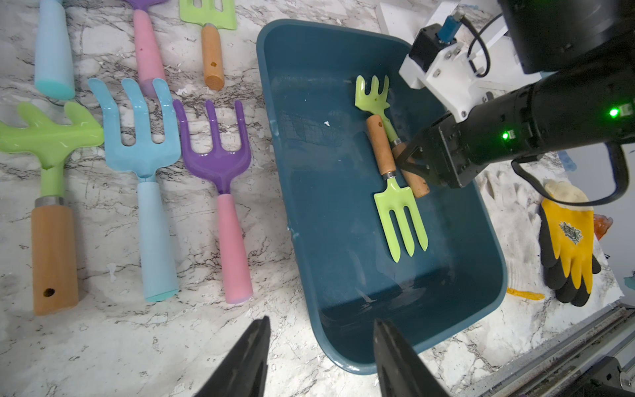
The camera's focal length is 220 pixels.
What depth does the camera see the green hand fork @ column 398, row 197 at?
12.3 inches or so.
Estimate how far the green hand fork @ column 398, row 197 sits to the left or right of the gripper tips.
Probably 4.3 inches right.
